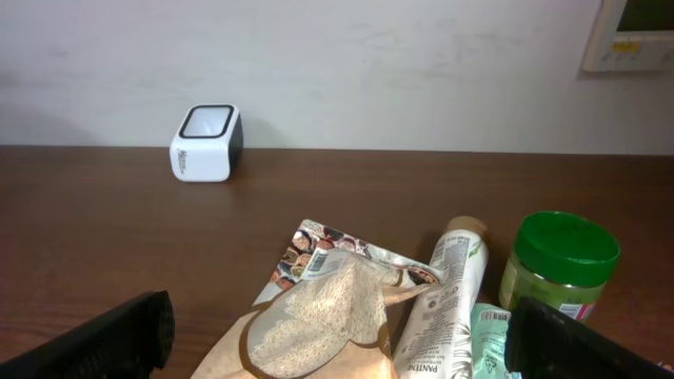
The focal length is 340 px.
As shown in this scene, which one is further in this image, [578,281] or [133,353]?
[578,281]

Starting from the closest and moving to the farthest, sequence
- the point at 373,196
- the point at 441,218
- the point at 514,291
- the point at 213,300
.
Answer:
1. the point at 514,291
2. the point at 213,300
3. the point at 441,218
4. the point at 373,196

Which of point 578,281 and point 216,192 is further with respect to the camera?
point 216,192

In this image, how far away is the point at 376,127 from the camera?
610mm

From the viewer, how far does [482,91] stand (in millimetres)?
562

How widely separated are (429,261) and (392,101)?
0.317 m

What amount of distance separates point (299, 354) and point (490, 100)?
50.7cm

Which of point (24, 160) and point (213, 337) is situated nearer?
point (213, 337)

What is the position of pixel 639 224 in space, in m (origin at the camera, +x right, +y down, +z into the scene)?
(0.371, 0.044, 0.411)

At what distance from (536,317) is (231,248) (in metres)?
0.350

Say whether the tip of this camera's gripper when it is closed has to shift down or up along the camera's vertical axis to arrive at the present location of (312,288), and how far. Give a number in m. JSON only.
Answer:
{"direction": "down", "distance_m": 0.052}

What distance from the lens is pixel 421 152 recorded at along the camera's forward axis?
0.614 metres

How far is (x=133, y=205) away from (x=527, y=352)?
0.507 m

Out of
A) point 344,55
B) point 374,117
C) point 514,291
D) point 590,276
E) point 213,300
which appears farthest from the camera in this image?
point 374,117

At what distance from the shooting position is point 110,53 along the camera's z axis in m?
0.590

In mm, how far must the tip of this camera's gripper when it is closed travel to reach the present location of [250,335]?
194

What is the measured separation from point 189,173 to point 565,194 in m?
0.548

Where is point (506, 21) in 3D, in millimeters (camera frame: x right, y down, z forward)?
(259, -251, 510)

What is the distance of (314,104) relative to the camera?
601 mm

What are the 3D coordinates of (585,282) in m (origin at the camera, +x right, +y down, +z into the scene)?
(0.177, 0.066, 0.238)

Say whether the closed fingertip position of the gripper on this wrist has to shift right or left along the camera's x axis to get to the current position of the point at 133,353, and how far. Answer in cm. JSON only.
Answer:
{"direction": "left", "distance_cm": 4.8}

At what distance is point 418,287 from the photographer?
0.277 metres

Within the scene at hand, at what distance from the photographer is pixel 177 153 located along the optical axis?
0.509 m

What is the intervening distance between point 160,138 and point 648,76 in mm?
840

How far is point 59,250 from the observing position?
39.2cm

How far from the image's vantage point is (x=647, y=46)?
506 millimetres

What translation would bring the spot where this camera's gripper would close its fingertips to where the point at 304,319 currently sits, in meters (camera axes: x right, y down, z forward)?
(-0.023, 0.071, 0.180)
